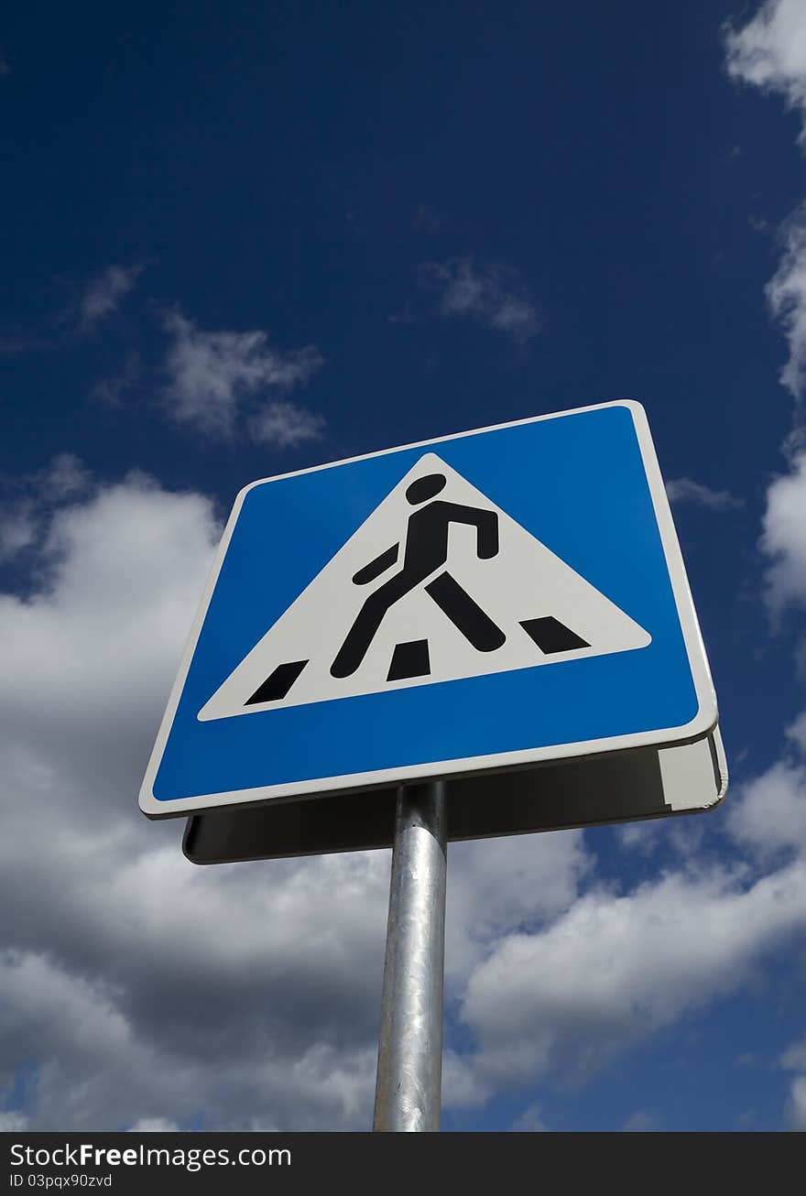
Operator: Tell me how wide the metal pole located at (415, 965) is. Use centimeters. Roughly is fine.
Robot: Something like 6cm.
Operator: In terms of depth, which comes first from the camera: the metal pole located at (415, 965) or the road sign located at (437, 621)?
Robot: Going with the metal pole.
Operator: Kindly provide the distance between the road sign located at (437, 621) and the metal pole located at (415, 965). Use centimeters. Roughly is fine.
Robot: Around 43cm, point to point.
